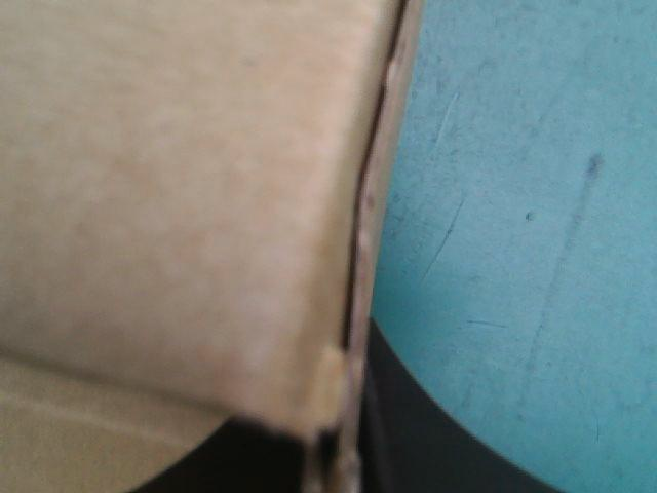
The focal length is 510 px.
The z-distance from the camera to pixel x=402, y=437 is 7 centimeters.
Of the two, pixel x=275, y=455 and pixel x=490, y=387, the one nearest the camera is pixel x=275, y=455.
The range from the camera to pixel x=526, y=461 is 24 centimeters.
Pixel x=623, y=172 lies at roughly 24 centimeters from the camera.
Pixel x=417, y=321 sits 24 centimeters from the camera.
Pixel x=605, y=383 lies at roughly 24 centimeters from the camera.
Going straight from pixel x=490, y=387 to pixel x=526, y=461 covers 4 centimeters.
Measured in 3D, the distance from pixel x=275, y=455 to pixel x=623, y=172 is 23 centimeters.
